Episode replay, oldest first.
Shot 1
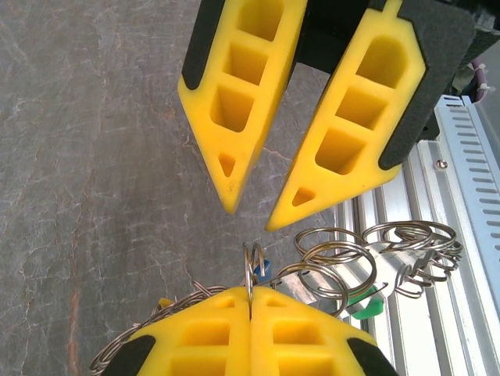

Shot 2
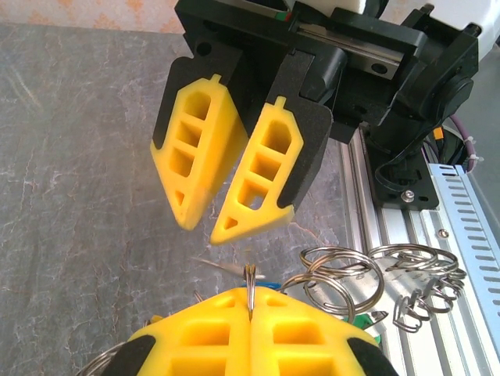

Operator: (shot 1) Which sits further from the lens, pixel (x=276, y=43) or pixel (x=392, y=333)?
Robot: pixel (x=392, y=333)
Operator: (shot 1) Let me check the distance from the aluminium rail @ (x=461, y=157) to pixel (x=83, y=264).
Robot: I'd say 347 millimetres.
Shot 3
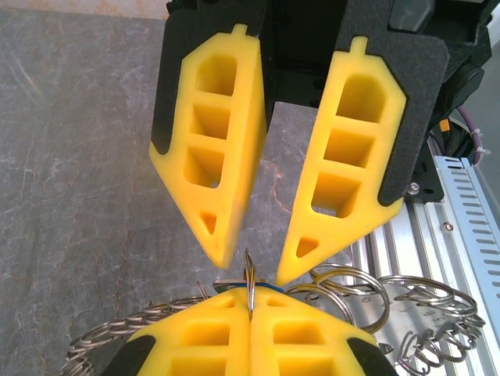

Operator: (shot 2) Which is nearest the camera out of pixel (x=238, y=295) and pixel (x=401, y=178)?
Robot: Pixel (x=238, y=295) is nearer the lens.
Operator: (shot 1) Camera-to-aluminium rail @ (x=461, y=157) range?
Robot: Around 291 millimetres.
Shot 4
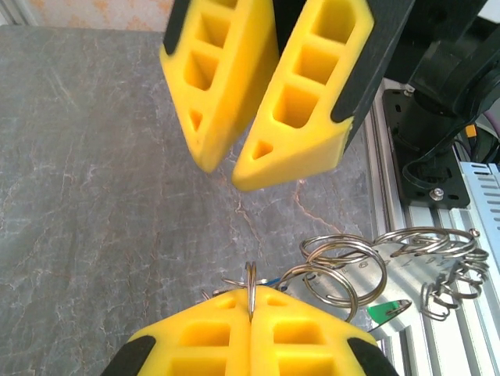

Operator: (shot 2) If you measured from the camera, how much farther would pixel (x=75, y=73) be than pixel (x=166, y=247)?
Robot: 176 millimetres, approximately.
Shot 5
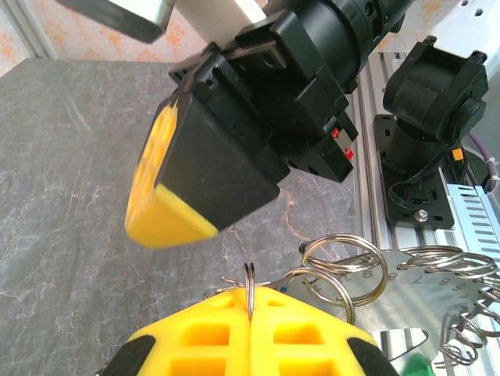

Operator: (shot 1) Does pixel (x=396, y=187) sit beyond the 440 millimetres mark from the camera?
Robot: No.
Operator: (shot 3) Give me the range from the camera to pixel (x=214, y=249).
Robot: The camera is 84 millimetres from pixel (x=214, y=249).
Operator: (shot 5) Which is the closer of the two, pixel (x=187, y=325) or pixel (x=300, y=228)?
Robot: Pixel (x=187, y=325) is nearer.
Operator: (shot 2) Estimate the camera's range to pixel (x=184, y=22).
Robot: Roughly 128 millimetres.
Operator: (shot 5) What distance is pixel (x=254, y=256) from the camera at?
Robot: It's 333 millimetres away.
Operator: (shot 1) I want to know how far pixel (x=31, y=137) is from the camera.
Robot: Roughly 302 millimetres.
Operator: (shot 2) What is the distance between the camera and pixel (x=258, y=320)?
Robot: 70 millimetres.
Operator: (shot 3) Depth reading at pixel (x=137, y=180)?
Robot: The camera is 342 millimetres from pixel (x=137, y=180).
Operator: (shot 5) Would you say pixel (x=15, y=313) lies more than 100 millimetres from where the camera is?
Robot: Yes.
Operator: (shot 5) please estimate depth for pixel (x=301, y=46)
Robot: That's 103 millimetres.
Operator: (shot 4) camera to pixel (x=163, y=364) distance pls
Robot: Close to 56 millimetres.
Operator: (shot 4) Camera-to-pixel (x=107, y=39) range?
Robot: It's 579 millimetres away.
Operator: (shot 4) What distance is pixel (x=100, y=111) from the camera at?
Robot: The camera is 449 millimetres from pixel (x=100, y=111).
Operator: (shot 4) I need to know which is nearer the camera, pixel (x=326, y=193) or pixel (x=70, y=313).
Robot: Pixel (x=70, y=313) is nearer the lens.
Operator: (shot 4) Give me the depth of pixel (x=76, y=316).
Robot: I'd say 274 millimetres.
